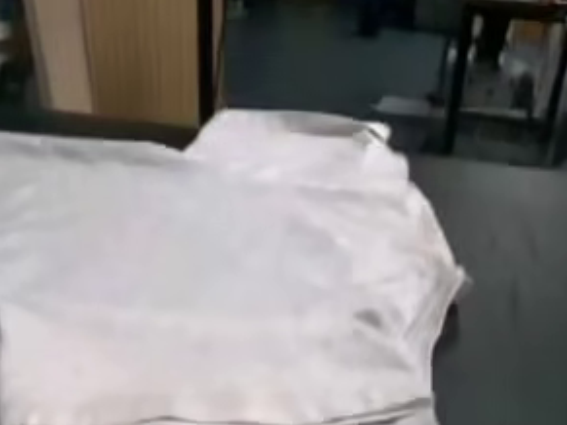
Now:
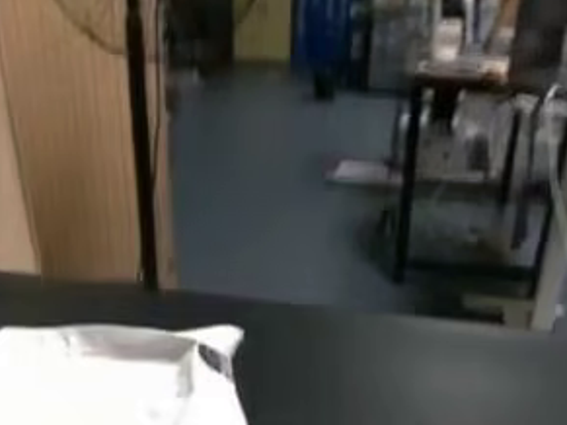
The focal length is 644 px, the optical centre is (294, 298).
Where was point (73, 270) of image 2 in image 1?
hidden
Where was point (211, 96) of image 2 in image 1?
[255, 28]
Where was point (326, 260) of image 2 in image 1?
hidden
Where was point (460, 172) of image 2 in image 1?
[503, 108]
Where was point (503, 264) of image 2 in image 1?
hidden
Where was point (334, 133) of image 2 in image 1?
[377, 68]
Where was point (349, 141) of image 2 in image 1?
[392, 77]
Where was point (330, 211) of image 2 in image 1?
hidden
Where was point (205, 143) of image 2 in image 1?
[249, 73]
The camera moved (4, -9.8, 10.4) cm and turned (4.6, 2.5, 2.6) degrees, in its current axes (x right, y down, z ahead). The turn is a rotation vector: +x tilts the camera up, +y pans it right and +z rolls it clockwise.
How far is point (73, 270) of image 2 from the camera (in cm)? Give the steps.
In image 1: hidden, so can't triangulate
Depth: about 202.2 cm
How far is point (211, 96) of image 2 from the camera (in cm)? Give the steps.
In image 1: (255, 28)
Lens distortion: small
Corrected for the turn = (255, 28) rotated by (-4.6, -2.5, -2.6) degrees = (218, 89)
Disparity in x = 218 - 211 = 7 px, too small to triangulate
Depth: about 530.5 cm
